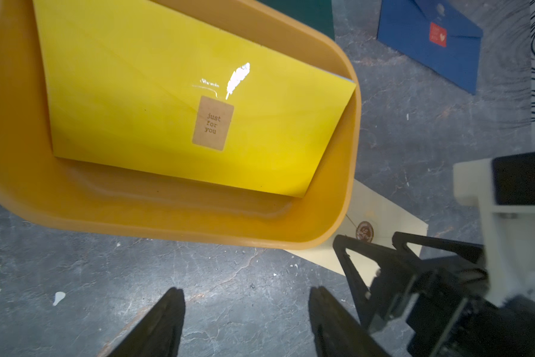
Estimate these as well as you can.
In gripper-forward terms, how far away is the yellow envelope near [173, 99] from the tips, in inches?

3.7 inches.

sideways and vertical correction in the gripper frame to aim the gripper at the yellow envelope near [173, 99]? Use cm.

Left by 5.3 centimeters, up by 7.2 centimeters.

